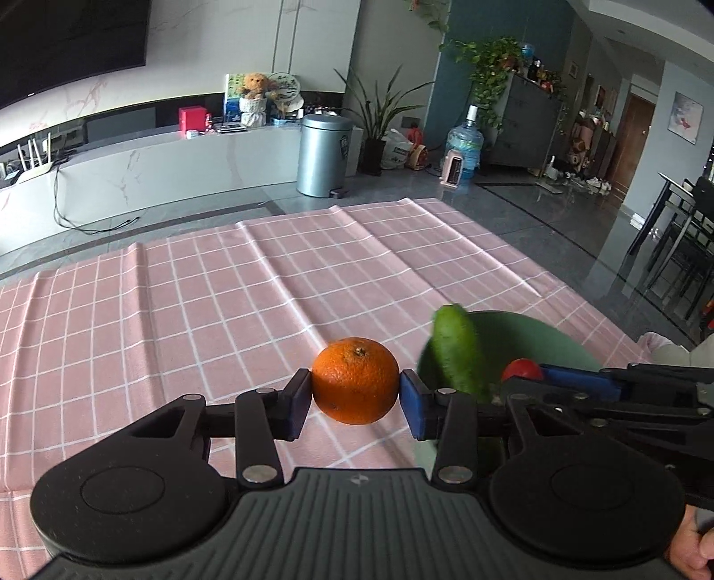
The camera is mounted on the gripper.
Estimate the camera's range to the green cucumber seen at (458,353). Give it in m. A rough figure will do.
0.2 meters
Check: the pink checked tablecloth seen at (223,304) nearer than 0.6 meters to camera? (yes/no)
Yes
farther from camera: the green bowl seen at (536,335) or the metal bin seen at (322,154)?
The metal bin
I want to know how far the point at (595,213) is from the camera. Give it in m. A rough figure will do.
2.7 meters
Can you tell me whether the tomato seen at (522,369) or the point at (120,104) is closer to the camera?
The tomato seen at (522,369)
